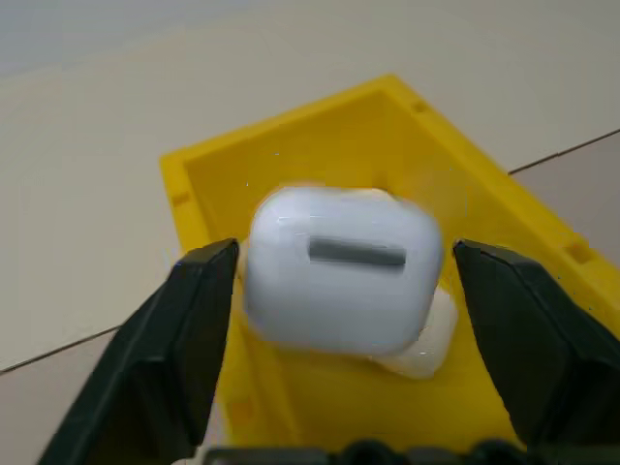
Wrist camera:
Q: Looking at the shut white case @ (339, 277), how wide is it? Use a full sentence.
A: The shut white case @ (339, 277) has a width of 46 mm.
